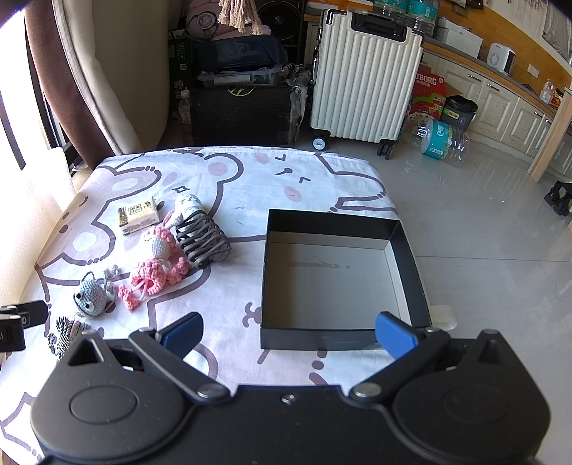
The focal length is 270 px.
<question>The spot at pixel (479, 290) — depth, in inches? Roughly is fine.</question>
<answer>about 24 in</answer>
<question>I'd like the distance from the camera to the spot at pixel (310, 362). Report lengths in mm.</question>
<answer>about 303 mm</answer>
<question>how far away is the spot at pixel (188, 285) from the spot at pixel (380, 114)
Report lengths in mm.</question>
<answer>about 864 mm</answer>
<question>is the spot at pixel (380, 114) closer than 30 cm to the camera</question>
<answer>no</answer>
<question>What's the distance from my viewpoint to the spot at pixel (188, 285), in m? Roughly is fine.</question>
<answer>about 0.35 m</answer>
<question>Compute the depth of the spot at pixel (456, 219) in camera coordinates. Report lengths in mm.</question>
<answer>about 790 mm</answer>
